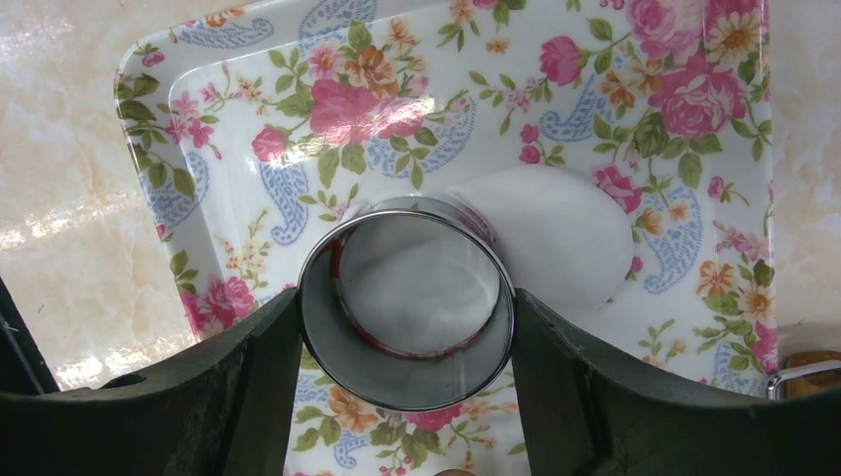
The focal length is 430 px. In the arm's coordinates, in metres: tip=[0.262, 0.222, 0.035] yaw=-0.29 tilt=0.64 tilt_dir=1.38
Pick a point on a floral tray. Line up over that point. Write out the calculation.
Floral tray: at (248, 119)
Where the gripper would land: (413, 284)
Offset right in the image: about -0.064 m
Offset up in the image: about 0.061 m
Image right, in the arm's axes = (cos(yaw), sin(yaw)) = (cos(-0.29), sin(-0.29)) = (0.958, -0.286)
Image up, in the arm's axes = (-sin(yaw), cos(yaw)) = (0.286, 0.958)
Move = offset right * image right + offset up * image up = -0.064 * (0.958, -0.286) + 0.061 * (0.286, 0.958) = (-0.044, 0.077) m
Target = tip + move = (0.262, 0.222) + (-0.044, 0.077) = (0.218, 0.299) m
Distance to move = sqrt((-0.044)^2 + 0.077^2) = 0.089 m
Lined up before the move (within 0.02 m)? 0.089 >= 0.02, so no
